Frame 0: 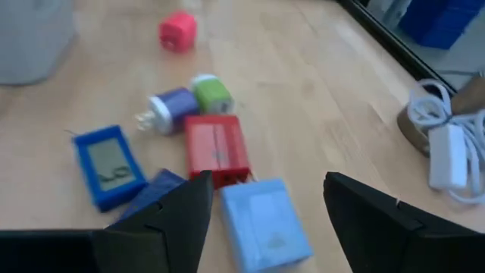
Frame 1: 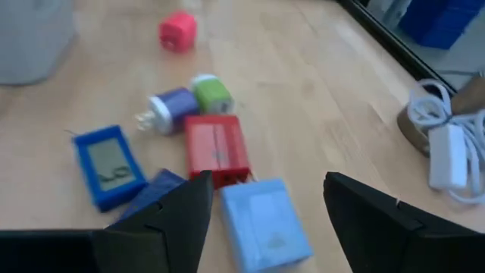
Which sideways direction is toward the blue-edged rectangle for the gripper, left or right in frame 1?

left

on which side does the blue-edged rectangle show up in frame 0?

left

